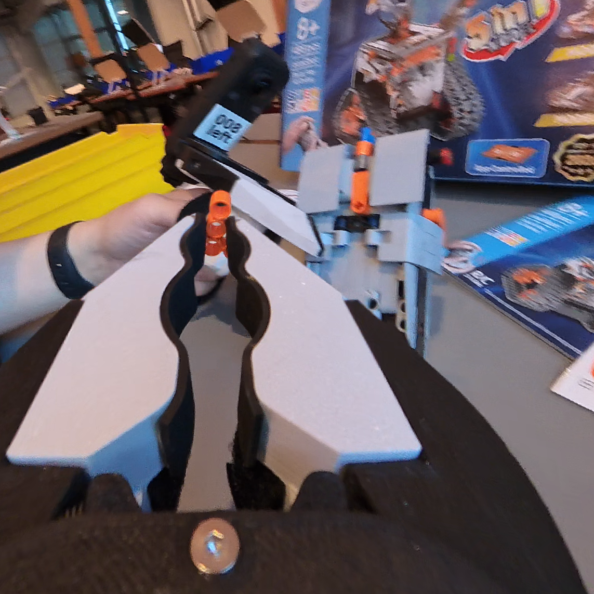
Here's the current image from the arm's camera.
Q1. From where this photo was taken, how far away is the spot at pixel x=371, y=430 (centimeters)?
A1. ~7.3 cm

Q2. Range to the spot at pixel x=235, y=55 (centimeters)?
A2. ~27.8 cm

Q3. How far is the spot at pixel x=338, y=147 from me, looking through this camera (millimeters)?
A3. ~224 mm

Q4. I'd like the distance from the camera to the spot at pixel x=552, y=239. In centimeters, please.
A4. ~30.6 cm

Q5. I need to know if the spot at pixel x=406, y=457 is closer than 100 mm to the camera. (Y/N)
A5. Y

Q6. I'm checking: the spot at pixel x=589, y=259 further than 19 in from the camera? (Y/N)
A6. N

